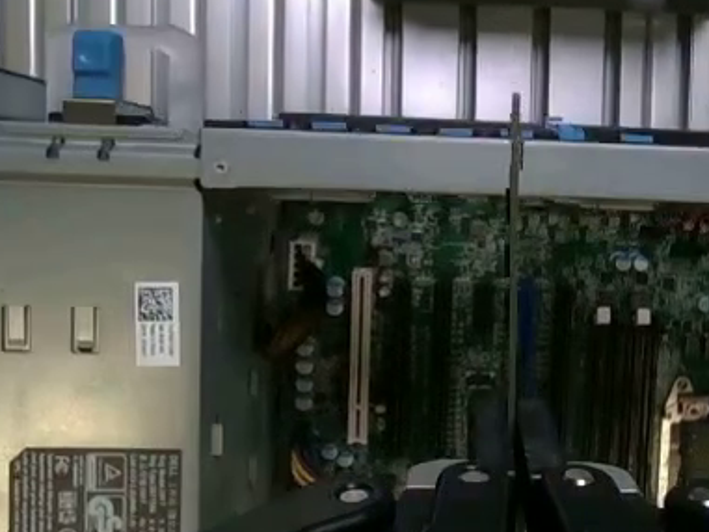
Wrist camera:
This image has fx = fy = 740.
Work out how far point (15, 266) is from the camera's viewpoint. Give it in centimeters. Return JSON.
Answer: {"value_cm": 23.0}
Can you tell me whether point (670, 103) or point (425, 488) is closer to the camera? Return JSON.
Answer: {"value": "point (425, 488)"}
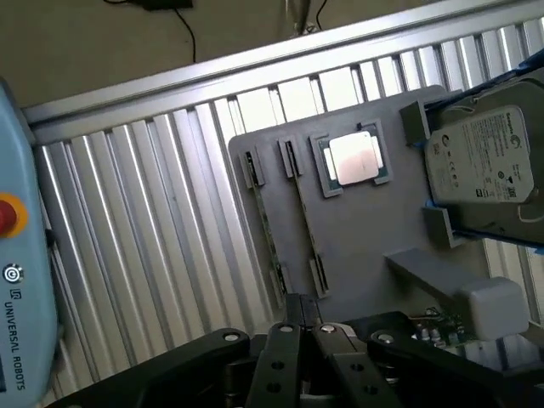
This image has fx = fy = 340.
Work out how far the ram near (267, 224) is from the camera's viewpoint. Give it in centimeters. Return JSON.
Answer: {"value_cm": 31.2}
